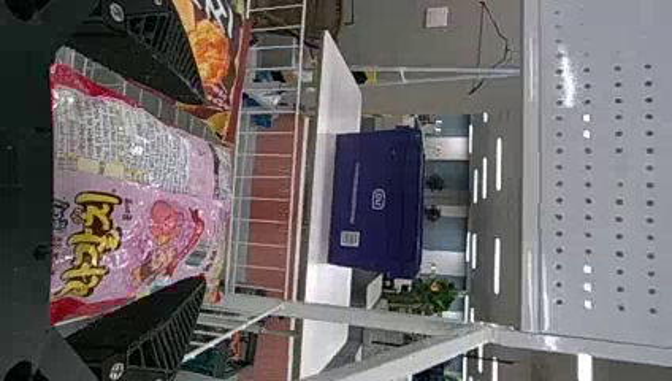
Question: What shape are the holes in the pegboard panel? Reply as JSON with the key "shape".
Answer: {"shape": "round"}

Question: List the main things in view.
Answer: Snack bags, gripper fingers, wire rack, storage box, pegboard, green plant

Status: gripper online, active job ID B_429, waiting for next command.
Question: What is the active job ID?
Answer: B_429

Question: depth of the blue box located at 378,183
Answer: 1.24m.

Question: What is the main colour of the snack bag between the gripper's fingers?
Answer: Pink

